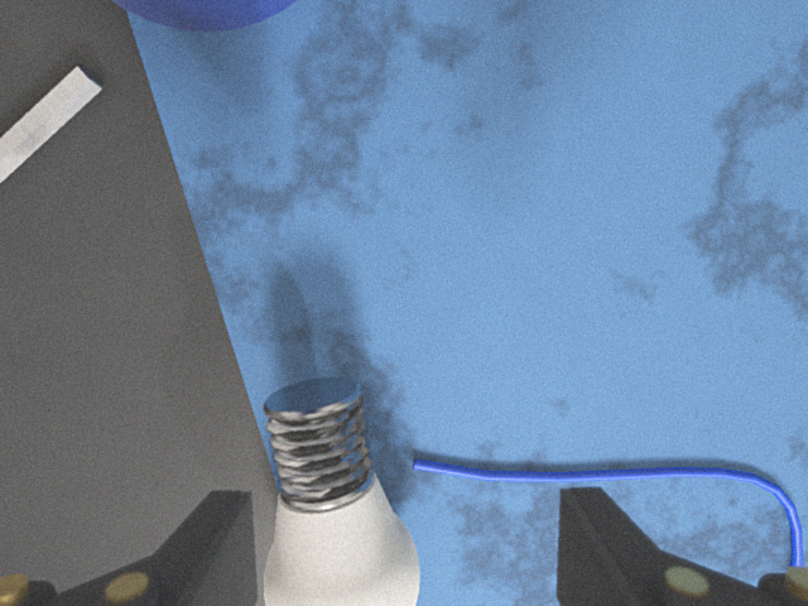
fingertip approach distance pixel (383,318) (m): 0.06
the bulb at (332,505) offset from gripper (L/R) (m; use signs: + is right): -0.02
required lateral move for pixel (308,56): left
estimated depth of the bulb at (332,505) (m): 0.13
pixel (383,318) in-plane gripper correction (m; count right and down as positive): -0.01, -0.03
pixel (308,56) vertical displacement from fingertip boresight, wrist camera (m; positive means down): -0.10
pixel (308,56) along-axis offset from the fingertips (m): 0.06
